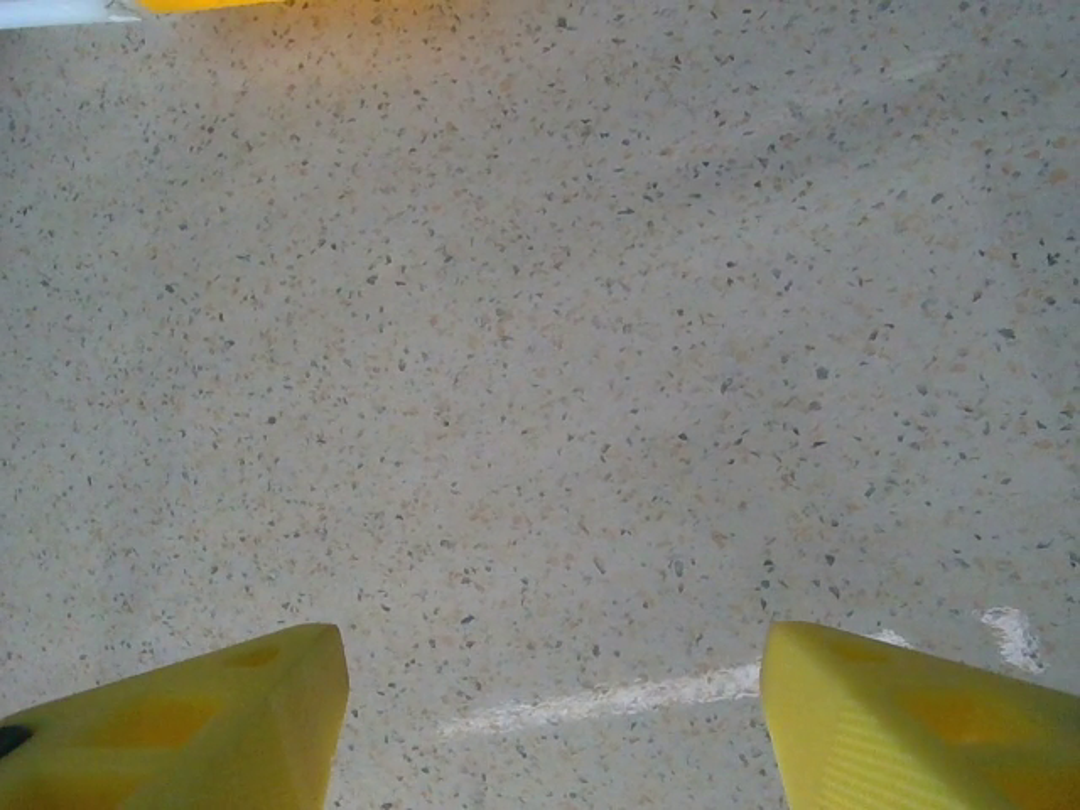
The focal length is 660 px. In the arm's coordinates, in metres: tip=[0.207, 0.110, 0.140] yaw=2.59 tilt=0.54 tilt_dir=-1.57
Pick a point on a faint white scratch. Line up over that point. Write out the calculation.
Faint white scratch: at (1018, 642)
Where the gripper would land: (670, 511)
Error right in the picture: about 0.099 m
Error up in the picture: about -0.035 m
Picture right, in the arm's axes = (cos(yaw), sin(yaw)) = (cos(2.59), sin(2.59)) = (-0.852, 0.524)
Picture up, in the arm's axes = (-sin(yaw), cos(yaw)) = (-0.524, -0.852)
Move = error right * picture right + error up * picture up = 0.099 * (-0.852, 0.524) + (-0.035) * (-0.524, -0.852) = (-0.066, 0.082) m
New position = tip + move = (0.207, 0.110) + (-0.066, 0.082) = (0.141, 0.192) m
Length of the move = sqrt((-0.066)^2 + 0.082^2) = 0.105 m
Lined up before the move (within 0.02 m)? 0.105 >= 0.02, so no
